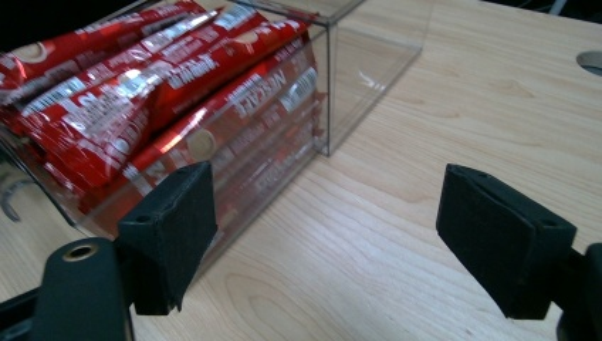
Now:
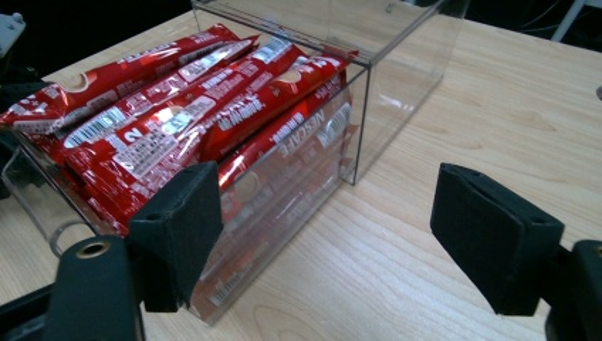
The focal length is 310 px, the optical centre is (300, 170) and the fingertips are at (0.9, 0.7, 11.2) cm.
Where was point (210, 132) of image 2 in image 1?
[159, 89]
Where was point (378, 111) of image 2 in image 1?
[354, 84]
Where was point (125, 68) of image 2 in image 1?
[85, 39]
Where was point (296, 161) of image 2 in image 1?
[257, 124]
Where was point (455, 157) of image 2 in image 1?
[431, 126]
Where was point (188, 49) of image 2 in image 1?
[151, 19]
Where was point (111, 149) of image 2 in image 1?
[64, 113]
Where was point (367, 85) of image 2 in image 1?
[327, 47]
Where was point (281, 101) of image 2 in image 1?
[237, 61]
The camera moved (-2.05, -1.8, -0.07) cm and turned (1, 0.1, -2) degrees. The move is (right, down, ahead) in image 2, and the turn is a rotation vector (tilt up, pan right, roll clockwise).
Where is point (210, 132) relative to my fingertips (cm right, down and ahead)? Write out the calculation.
In image 1: (159, 89)
Lens distortion: small
With the camera's turn undone = (159, 89) rotated by (-1, -0.1, 2) degrees = (162, 90)
Disparity in x = 162 − 210 = -48 px
Pixels from centre = 162 − 300 = -138 px
Depth = (focal length × move right − pixels from centre × move ahead) / disparity = (310 × (-2.05) − (-138) × (-0.07)) / (-48) = (-635.5 − 9.66) / (-48) = -645.16 / (-48) = 13.4 cm
Right of the camera = (x − centre x) × depth / focal length = (210 − 300) × 13.4 / 310 = -3.9 cm
Down from the camera = (y − centre y) × depth / focal length = (132 − 170) × 13.4 / 310 = -1.6 cm
From the fingertips = (right, down, depth) − fingertips = (-3.9, -1.6, 13.4) − (0.9, 0.7, 11.2) = (-4.8, -2.3, 2.2) cm
If I closed now, would that point be between the fingertips? no
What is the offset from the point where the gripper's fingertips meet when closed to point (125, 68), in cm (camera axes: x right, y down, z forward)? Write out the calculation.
In image 1: (85, 39)
Lens distortion: small
With the camera's turn undone = (85, 39) rotated by (-1, -0.1, 2) degrees = (90, 38)
Disparity in x = 90 − 125 = -35 px
Pixels from centre = 90 − 300 = -210 px
Depth = (focal length × move right − pixels from centre × move ahead) / disparity = (310 × (-2.05) − (-210) × (-0.07)) / (-35) = (-635.5 − 14.7) / (-35) = -650.2 / (-35) = 18.6 cm
Right of the camera = (x − centre x) × depth / focal length = (125 − 300) × 18.6 / 310 = -10.5 cm
Down from the camera = (y − centre y) × depth / focal length = (68 − 170) × 18.6 / 310 = -6.1 cm
From the fingertips = (right, down, depth) − fingertips = (-10.5, -6.1, 18.6) − (0.9, 0.7, 11.2) = (-11.4, -6.8, 7.4) cm
If I closed now, would that point be between the fingertips? no
